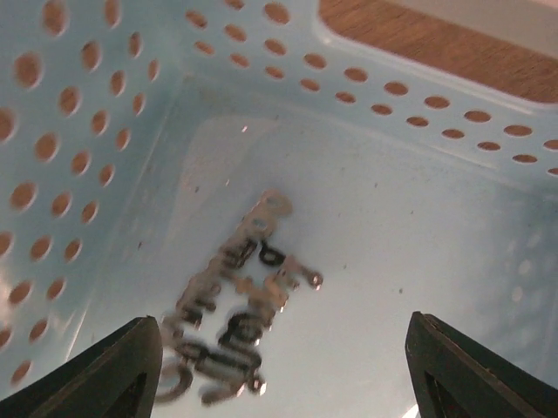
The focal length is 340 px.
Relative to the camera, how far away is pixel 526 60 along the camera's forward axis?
91mm

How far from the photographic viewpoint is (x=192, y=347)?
0.139 meters

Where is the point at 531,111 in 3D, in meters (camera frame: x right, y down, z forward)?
(0.077, -0.031, 0.105)

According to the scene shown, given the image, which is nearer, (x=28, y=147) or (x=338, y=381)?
(x=28, y=147)

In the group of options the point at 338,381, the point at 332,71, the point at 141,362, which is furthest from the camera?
the point at 338,381

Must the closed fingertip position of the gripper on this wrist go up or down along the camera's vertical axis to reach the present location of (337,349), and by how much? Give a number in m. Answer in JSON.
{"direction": "down", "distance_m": 0.023}

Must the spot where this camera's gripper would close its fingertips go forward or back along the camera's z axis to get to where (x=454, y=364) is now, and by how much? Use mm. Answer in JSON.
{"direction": "back", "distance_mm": 24}

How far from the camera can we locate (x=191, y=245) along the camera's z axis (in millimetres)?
144

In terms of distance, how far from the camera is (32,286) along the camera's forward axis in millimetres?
109

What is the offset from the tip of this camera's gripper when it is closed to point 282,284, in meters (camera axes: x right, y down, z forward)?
(-0.001, -0.004, 0.049)

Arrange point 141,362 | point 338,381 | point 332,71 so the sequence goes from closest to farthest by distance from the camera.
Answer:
point 141,362 → point 332,71 → point 338,381

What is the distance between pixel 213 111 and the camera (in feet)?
0.497

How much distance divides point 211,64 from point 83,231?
83 millimetres

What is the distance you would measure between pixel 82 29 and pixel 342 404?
160 millimetres

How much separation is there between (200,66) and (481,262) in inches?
5.84

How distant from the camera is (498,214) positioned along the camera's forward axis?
0.150 metres

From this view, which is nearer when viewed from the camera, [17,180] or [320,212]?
[17,180]

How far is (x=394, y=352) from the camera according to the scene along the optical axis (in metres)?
0.143

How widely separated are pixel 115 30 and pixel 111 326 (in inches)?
4.35

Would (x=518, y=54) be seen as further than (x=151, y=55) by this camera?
No

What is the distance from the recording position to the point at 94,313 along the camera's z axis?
139 mm

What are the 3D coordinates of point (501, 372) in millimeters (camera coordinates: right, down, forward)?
(40, 29, 62)

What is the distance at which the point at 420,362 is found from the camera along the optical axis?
8.9 cm

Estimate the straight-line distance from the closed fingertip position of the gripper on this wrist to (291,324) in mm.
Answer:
49

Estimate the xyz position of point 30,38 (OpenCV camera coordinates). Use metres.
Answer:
(-0.060, -0.041, 0.081)

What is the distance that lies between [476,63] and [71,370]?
125 millimetres

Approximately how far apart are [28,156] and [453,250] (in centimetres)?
15.8
